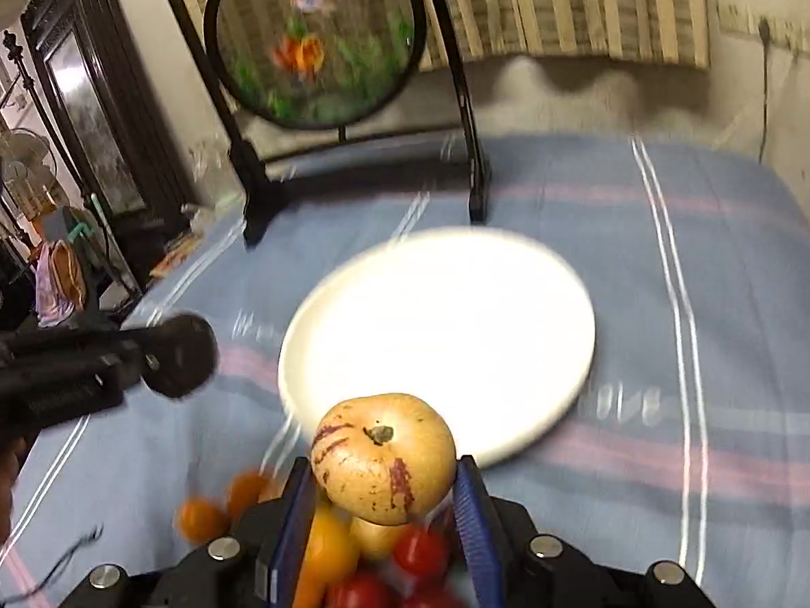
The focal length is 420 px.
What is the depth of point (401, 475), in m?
0.102
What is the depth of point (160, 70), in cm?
114.3
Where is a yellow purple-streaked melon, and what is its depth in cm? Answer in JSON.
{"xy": [382, 456], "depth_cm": 10.4}
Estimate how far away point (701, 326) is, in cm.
27.1
